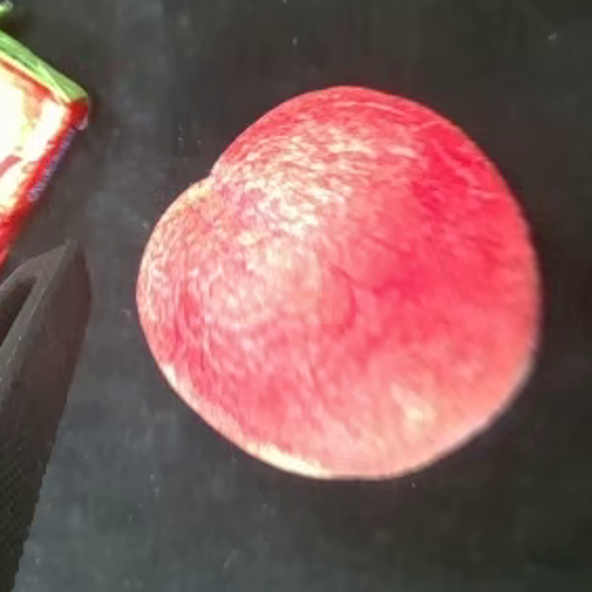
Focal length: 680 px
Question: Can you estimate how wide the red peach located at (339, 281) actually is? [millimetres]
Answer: 61

